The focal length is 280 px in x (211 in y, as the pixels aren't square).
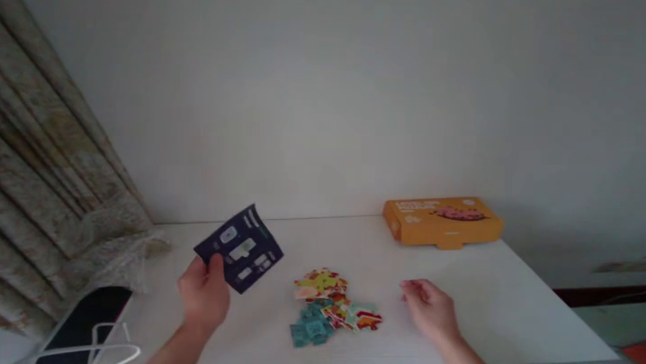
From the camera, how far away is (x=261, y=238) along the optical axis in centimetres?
44.0

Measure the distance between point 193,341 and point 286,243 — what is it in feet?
1.055

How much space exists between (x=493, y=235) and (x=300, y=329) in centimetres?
51.1

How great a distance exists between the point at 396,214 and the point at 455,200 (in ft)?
0.551

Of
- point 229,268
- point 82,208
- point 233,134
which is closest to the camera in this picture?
point 229,268

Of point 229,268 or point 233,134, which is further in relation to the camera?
point 233,134

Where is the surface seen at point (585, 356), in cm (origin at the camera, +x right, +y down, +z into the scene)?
(39.6, 34.7, 38.8)

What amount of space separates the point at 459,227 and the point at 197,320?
576 millimetres

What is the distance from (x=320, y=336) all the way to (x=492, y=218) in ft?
1.689

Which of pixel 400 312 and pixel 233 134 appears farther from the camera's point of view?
pixel 233 134

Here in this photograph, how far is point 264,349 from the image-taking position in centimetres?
37.3

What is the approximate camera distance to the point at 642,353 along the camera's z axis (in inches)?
25.55

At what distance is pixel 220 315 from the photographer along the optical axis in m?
0.318

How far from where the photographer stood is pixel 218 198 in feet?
2.066

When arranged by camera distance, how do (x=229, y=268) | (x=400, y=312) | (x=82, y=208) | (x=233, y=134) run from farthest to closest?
(x=233, y=134) > (x=82, y=208) > (x=400, y=312) > (x=229, y=268)

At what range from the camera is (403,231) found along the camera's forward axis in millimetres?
608

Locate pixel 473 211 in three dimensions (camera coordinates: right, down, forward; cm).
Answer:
(34.6, 9.8, 67.6)

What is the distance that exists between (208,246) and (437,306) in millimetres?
366

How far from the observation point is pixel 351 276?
515 millimetres

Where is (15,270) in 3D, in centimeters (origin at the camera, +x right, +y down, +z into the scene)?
(-43.1, 15.9, 33.0)

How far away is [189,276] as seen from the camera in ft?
1.068

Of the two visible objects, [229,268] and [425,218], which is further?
[425,218]

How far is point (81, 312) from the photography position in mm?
375
